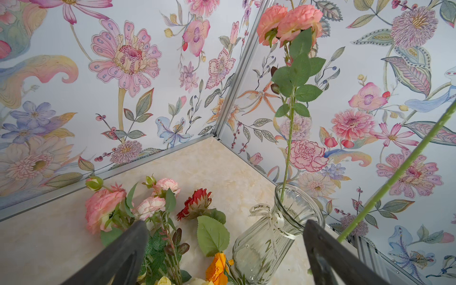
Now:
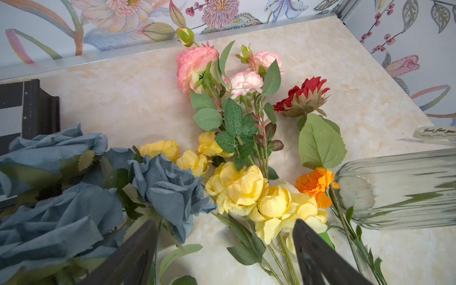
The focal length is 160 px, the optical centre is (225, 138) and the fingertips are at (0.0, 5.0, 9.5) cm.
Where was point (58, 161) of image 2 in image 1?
out of view
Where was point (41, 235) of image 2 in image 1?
out of view
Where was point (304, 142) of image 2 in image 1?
[202, 237]
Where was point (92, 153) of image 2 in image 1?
out of view
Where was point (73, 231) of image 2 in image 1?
out of view
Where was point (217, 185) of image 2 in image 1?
out of view
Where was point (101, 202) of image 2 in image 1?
out of view
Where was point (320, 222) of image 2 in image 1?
out of view
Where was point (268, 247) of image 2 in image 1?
out of view
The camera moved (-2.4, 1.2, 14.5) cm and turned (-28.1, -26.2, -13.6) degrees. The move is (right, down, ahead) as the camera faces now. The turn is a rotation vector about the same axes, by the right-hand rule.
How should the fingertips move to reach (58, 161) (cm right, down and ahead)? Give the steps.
In image 1: out of view, so can't triangulate
Depth ≈ 13.4 cm
Right of the camera ≈ -14.1 cm
Down from the camera ≈ 1.8 cm
Offset = (right, down, depth) - fingertips = (-14.1, 1.8, 13.4) - (0.0, 5.0, 9.5) = (-14.1, -3.2, 3.9) cm
Between the fingers? no
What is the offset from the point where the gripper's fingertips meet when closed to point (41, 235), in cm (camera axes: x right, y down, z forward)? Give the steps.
In image 1: out of view, so can't triangulate
Depth ≈ 10.1 cm
Right of the camera ≈ -11.7 cm
Down from the camera ≈ 5.7 cm
Offset = (right, down, depth) - fingertips = (-11.7, 5.7, 10.1) - (0.0, 5.0, 9.5) = (-11.7, 0.7, 0.6) cm
Between the fingers? no
